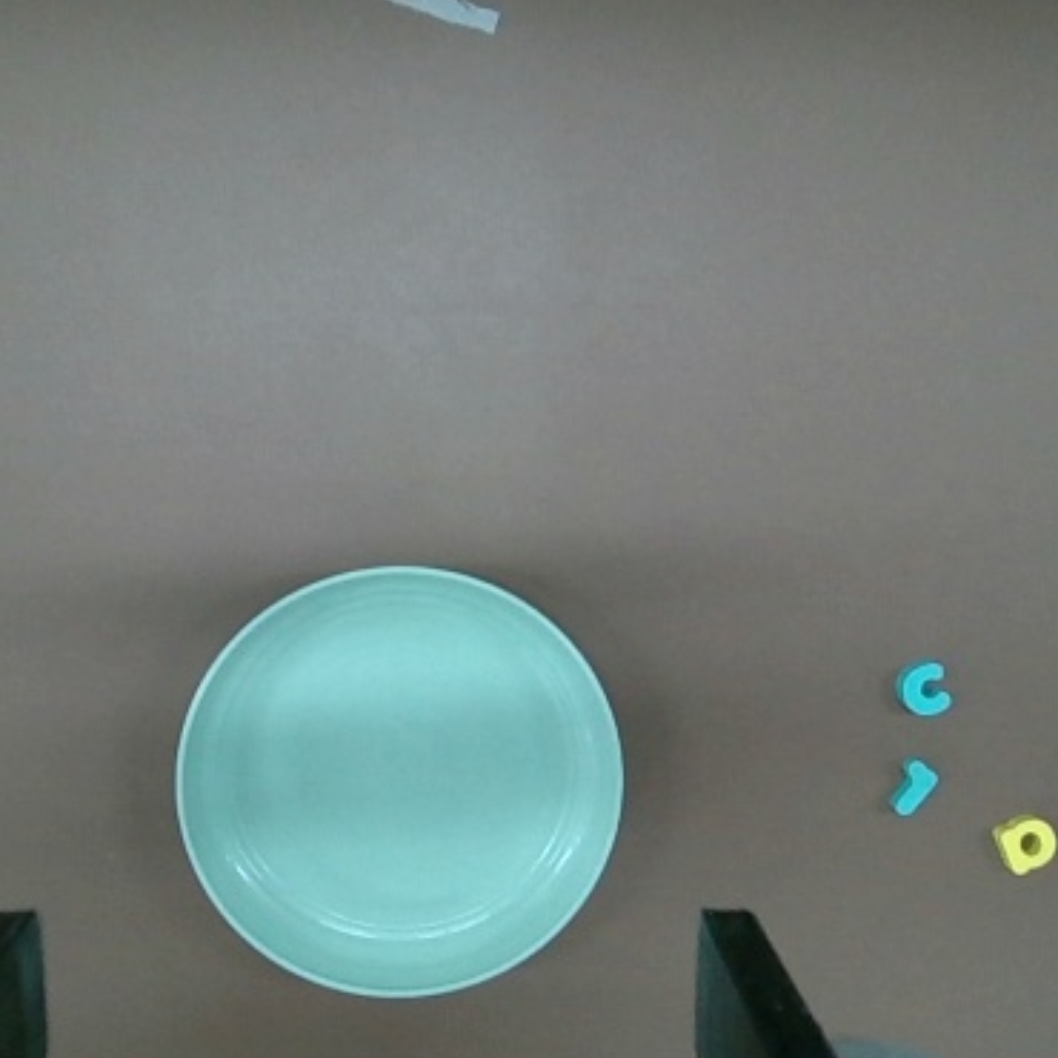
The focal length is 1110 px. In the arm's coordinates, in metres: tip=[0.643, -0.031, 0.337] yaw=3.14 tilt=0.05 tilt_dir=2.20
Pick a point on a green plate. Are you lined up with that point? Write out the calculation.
Green plate: at (398, 776)
Spot straight below the gripper: (399, 569)
Gap right in the picture ≈ -0.003 m
Gap up in the picture ≈ -0.101 m
Picture right, in the arm's axes = (cos(yaw), sin(yaw)) = (cos(3.14), sin(3.14)) = (-1.000, 0.002)
Picture up, in the arm's axes = (-sin(yaw), cos(yaw)) = (-0.002, -1.000)
Move = gap right × picture right + gap up × picture up = -0.003 × (-1.000, 0.002) + (-0.101) × (-0.002, -1.000) = (0.003, 0.101) m
New position = tip + move = (0.643, -0.031) + (0.003, 0.101) = (0.646, 0.070) m
Distance to move = √(0.003² + 0.101²) = 0.101 m
Lined up (within 0.02 m)? 0.101 ≥ 0.02, so no
